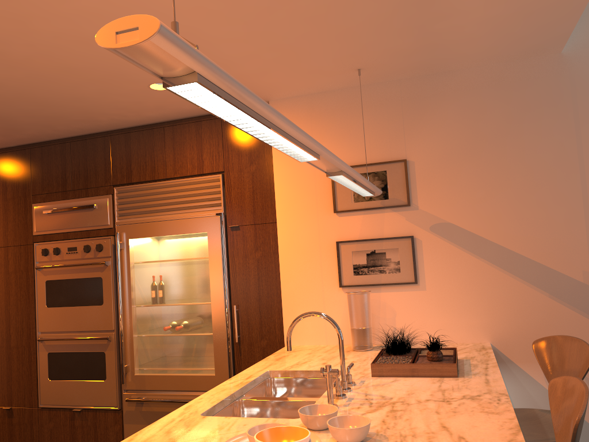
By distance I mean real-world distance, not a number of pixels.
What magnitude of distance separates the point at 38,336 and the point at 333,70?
3090mm

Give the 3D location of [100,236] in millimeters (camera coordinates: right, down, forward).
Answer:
(-1514, 123, 3978)

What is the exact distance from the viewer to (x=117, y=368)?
12.6ft

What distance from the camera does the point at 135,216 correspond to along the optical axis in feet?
12.7

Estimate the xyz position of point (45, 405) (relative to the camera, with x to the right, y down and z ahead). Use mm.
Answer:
(-1976, 1461, 4042)

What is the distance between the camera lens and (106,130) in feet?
13.2

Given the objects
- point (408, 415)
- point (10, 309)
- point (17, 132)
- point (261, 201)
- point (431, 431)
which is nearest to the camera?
point (431, 431)

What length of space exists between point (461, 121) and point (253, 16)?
4.94ft

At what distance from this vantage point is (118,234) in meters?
3.83

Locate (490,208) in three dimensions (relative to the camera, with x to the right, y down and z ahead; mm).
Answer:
(1181, -78, 3075)

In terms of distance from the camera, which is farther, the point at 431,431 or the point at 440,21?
the point at 440,21

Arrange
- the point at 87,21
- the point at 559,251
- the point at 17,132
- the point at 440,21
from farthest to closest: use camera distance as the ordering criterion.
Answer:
the point at 17,132 > the point at 559,251 > the point at 440,21 > the point at 87,21

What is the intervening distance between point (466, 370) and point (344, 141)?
5.38 feet

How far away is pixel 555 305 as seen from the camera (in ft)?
9.65

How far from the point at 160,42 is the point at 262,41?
188 centimetres

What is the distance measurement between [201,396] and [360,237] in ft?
4.94

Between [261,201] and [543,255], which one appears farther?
[261,201]

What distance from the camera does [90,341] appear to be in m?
3.92

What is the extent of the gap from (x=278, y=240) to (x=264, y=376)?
1069 millimetres

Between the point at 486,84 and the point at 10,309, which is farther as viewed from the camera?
the point at 10,309

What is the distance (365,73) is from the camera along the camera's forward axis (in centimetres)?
313

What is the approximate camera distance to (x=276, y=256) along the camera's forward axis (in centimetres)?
351

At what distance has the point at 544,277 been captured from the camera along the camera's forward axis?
297 cm
